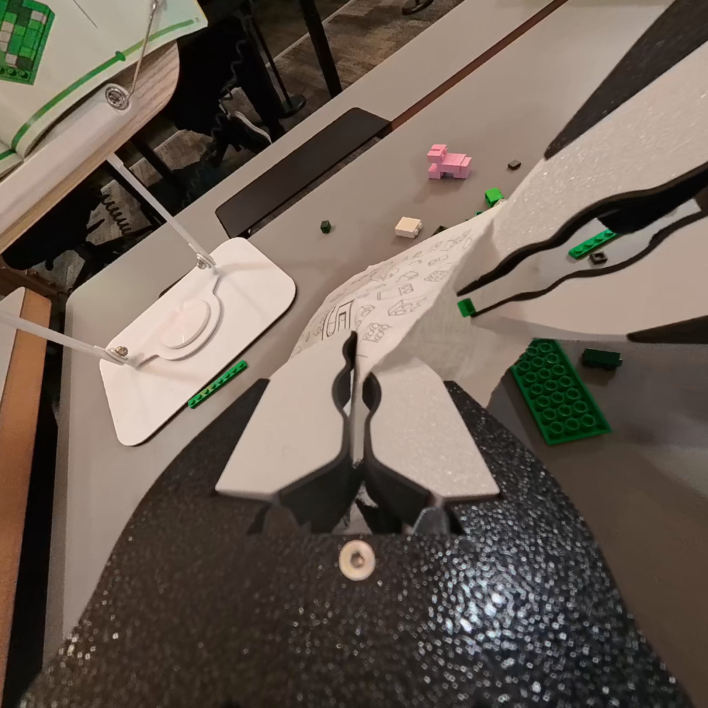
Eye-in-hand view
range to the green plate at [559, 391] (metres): 0.18
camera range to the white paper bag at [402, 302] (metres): 0.12
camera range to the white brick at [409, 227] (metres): 0.28
